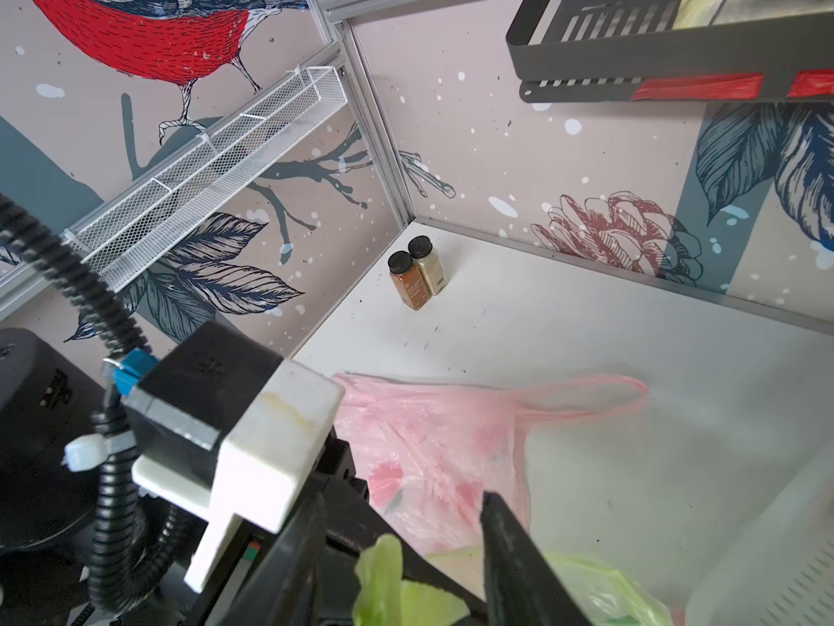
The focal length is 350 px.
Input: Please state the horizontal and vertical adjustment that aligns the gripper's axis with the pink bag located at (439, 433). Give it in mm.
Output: right by 56 mm and down by 296 mm
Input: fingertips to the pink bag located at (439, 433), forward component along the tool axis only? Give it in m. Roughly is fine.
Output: 0.33 m
